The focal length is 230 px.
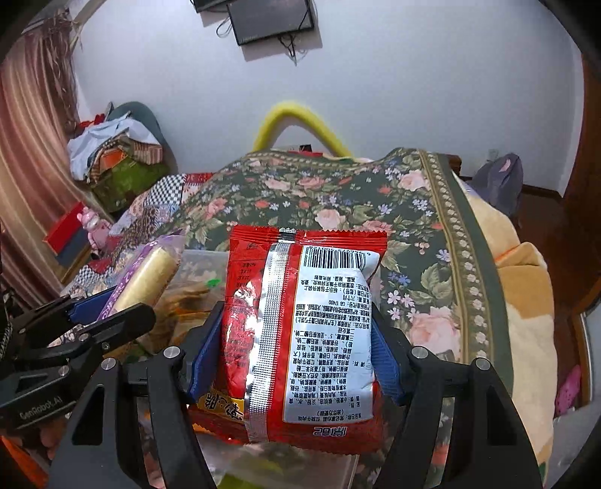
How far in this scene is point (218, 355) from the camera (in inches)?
3.41

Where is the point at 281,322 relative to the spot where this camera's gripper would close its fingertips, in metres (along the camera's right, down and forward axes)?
(-0.006, -0.007, -0.038)

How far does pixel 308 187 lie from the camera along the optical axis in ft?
1.468

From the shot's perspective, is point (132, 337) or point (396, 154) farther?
point (396, 154)

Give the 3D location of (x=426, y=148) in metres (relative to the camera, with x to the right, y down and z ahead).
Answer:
(0.768, -0.583, 1.091)

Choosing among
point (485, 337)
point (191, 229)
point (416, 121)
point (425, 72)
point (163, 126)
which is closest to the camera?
point (485, 337)

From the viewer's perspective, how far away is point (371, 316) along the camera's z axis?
0.311 ft

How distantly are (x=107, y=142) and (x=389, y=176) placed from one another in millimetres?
1545

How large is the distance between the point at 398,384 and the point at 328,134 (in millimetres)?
1313

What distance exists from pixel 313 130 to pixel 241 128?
0.431 meters

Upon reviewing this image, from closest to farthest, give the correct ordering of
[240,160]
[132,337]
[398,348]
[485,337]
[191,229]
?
[398,348] → [132,337] → [485,337] → [191,229] → [240,160]

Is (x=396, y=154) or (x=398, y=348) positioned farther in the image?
(x=396, y=154)

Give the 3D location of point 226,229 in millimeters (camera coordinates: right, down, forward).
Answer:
(-98, -29, 327)

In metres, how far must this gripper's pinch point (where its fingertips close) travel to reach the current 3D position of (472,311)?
0.183

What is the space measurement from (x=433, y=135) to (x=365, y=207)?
111.7cm

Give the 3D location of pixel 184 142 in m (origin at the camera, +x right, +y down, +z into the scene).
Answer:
(-0.744, -0.731, 1.342)

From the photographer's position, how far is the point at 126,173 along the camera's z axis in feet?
3.704

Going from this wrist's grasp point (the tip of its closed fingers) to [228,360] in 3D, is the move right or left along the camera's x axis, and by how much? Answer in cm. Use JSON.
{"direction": "left", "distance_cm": 2.8}

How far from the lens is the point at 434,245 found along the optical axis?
250 mm

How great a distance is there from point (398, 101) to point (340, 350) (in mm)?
1293

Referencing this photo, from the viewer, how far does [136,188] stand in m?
1.212

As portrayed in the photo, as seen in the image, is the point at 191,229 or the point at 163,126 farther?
the point at 163,126

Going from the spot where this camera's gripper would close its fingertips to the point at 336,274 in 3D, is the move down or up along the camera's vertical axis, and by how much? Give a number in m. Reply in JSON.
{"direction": "up", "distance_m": 0.026}

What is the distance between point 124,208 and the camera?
1.253 m

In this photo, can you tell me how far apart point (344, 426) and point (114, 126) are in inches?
69.69

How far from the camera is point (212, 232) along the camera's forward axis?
1.077 feet

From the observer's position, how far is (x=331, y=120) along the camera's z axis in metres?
1.116
